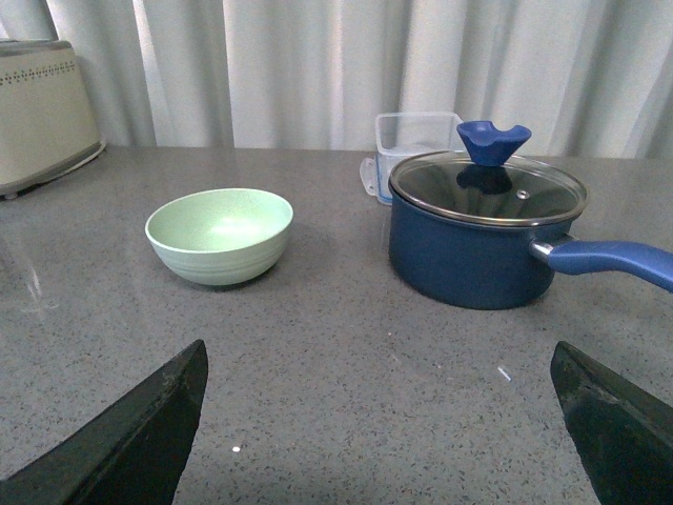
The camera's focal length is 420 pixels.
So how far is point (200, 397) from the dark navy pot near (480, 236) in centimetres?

26.9 centimeters

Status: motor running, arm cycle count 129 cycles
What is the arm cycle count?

129 cycles

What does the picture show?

Two dark gripper fingers frame a grey tabletop holding a pale green bowl, a navy pot with a glass lid, a clear plastic container and a cream-coloured object at the left edge.

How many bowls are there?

One bowl

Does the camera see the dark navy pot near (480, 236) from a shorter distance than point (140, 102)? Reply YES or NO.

YES

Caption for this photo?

Kitchenware sits on a speckled grey surface in front of a pale curtain.

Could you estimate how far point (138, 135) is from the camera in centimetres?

80.5 centimeters

